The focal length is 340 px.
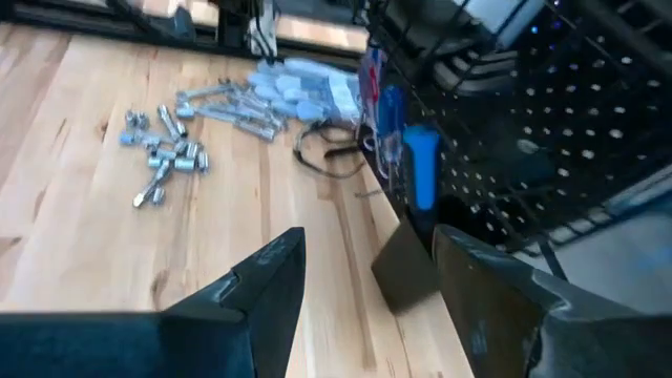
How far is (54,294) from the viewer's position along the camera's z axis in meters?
0.36

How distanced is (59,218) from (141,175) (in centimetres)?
10.5

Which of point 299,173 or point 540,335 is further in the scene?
point 299,173

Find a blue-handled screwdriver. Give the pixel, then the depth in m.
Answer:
(422, 180), 0.312 m

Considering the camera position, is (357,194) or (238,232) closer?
(238,232)

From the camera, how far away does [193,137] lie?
1.748 feet

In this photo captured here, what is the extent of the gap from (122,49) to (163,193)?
313mm

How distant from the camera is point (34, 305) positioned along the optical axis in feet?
1.15

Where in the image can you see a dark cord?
[319,158]

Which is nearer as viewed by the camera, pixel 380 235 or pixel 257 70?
pixel 380 235

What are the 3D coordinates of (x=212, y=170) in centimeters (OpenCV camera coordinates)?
(-18.1, -2.8, 50.8)

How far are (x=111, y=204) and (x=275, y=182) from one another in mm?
219

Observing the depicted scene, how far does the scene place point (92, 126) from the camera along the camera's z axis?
49.0cm

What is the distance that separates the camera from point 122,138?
486 millimetres

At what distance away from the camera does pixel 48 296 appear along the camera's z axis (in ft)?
1.17

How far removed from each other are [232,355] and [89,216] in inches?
18.21

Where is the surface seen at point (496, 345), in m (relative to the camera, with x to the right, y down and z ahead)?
(0.035, 0.034, 0.074)

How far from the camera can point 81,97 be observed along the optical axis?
511 mm

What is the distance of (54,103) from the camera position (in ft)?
1.61
